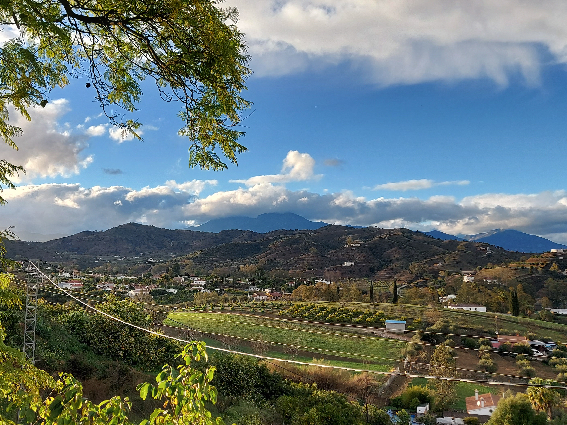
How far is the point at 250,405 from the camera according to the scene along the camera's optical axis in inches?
645

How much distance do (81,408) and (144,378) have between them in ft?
53.7

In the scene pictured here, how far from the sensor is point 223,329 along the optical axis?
32374 mm

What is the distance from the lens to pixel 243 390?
17691 mm

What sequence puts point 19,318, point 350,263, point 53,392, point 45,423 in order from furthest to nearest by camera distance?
point 350,263 > point 19,318 > point 53,392 > point 45,423

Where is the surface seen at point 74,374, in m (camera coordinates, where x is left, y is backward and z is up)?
(9.44, -15.81, -7.26)

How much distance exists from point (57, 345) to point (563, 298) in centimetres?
5529

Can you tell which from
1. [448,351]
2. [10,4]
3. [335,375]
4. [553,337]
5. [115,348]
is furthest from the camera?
[553,337]

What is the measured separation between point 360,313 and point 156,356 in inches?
1058

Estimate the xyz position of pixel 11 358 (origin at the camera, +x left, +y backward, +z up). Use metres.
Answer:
(2.80, -3.52, -1.50)

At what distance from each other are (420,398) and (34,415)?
26743 millimetres

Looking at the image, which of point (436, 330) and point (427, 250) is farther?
point (427, 250)

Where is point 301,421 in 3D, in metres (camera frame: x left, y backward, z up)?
(-0.60, -15.49, -8.36)

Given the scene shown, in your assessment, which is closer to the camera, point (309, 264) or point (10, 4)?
point (10, 4)

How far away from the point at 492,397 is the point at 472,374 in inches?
119

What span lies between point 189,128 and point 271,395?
17911 millimetres

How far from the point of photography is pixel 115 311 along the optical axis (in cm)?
1973

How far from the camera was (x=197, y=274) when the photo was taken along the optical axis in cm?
6322

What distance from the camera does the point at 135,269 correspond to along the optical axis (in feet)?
191

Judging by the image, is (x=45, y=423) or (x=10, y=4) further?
(x=10, y=4)

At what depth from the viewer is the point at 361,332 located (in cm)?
3703

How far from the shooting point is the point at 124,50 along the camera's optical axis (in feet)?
11.9

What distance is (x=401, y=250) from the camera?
7773cm
